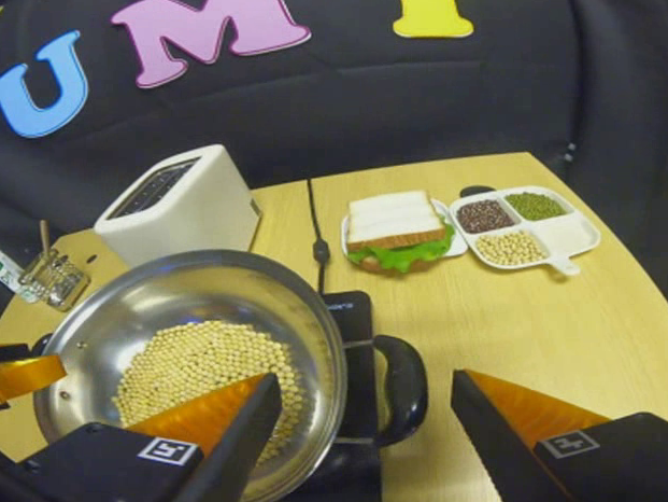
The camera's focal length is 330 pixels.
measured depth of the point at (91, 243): 608 mm
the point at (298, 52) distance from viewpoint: 461 mm
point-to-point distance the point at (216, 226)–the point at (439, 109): 479 mm
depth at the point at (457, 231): 344 mm
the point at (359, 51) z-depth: 462 mm
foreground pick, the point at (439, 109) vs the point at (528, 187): the point at (528, 187)
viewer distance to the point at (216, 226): 348 mm
